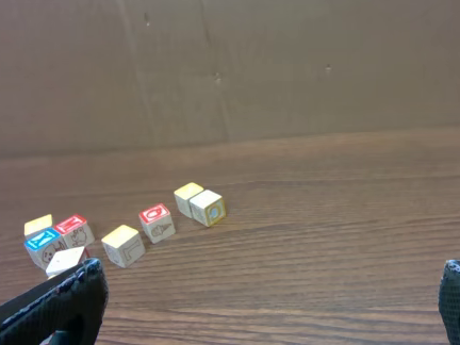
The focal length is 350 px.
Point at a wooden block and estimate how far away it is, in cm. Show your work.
Location: (122, 244)
Endpoints: (109, 256), (140, 235)
Apparent size = √((140 - 109)² + (256 - 235)²) = 37 px
True size ≈ 3.9 cm
Distance from the camera = focal length · true size / apparent size = 350 · 3.9 / 37 = 36.9 cm
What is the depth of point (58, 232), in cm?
39.9
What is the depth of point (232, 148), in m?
0.616
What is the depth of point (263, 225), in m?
0.409
